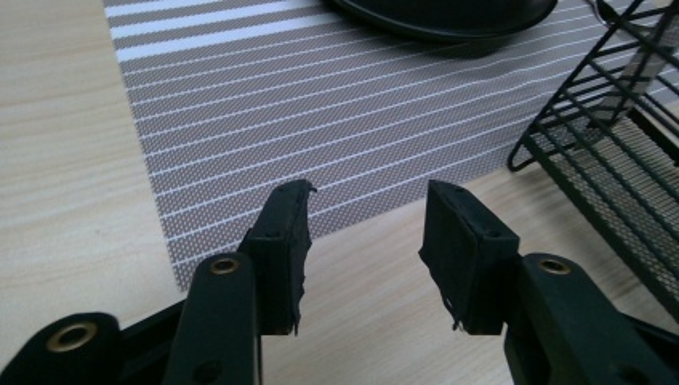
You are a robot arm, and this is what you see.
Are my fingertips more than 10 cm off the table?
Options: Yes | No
No
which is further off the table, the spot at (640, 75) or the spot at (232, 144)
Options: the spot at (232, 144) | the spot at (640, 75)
the spot at (640, 75)
